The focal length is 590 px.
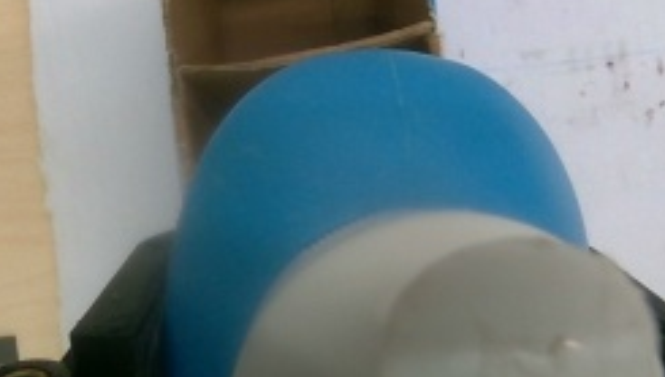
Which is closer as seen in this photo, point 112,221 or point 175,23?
point 175,23

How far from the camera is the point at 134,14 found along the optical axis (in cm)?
38.6

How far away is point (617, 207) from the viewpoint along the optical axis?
389mm

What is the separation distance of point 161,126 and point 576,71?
270mm

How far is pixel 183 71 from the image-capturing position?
0.22 meters

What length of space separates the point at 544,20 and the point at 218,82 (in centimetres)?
24.7

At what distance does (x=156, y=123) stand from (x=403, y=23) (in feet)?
0.61

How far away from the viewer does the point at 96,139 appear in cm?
38.8

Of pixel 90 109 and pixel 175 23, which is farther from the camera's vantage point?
pixel 90 109

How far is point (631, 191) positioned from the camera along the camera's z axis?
1.279 ft

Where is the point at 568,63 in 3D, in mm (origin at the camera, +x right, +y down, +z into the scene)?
(149, -79, 388)

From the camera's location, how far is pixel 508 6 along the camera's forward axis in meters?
0.39

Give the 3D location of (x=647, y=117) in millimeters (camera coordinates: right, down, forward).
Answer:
(201, -44, 391)

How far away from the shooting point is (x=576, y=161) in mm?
388

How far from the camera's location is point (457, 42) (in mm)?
383

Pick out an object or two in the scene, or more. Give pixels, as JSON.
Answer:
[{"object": "bottle", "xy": [378, 177]}]

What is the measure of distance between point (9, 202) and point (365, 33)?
271 millimetres
